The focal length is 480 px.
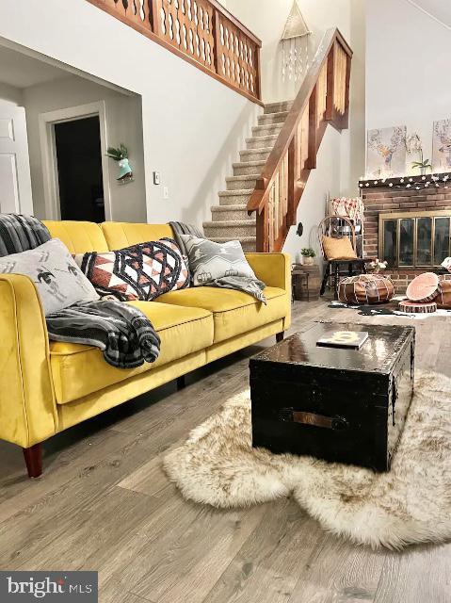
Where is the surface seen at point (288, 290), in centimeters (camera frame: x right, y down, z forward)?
(46, -8, 346)

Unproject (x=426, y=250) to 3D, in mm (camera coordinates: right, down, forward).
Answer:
(2789, -710, 6613)

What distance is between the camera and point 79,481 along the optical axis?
1.64m

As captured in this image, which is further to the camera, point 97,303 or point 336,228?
point 336,228

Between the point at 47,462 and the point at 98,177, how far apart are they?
5856mm

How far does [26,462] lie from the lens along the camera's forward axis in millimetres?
1669

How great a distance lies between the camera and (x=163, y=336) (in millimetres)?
2158

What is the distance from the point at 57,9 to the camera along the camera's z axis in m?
3.51

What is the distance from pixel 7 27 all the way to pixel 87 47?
0.71 metres

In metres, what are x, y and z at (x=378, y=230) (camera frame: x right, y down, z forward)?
(2.22, -1.03, 6.90)

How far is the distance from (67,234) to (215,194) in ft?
10.0

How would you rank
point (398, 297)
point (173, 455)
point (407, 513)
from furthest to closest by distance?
1. point (398, 297)
2. point (173, 455)
3. point (407, 513)

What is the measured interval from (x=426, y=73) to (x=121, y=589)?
7278mm

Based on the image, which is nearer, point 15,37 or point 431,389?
point 431,389

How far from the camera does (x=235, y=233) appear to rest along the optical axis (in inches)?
199

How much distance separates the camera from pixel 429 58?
6531mm

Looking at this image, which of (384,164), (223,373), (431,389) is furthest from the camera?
(384,164)

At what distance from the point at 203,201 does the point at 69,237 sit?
2787 mm

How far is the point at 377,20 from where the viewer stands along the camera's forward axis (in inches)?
265

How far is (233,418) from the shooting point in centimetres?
206

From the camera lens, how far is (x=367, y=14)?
22.2 feet

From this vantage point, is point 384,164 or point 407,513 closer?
point 407,513

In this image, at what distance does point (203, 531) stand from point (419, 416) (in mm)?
1122
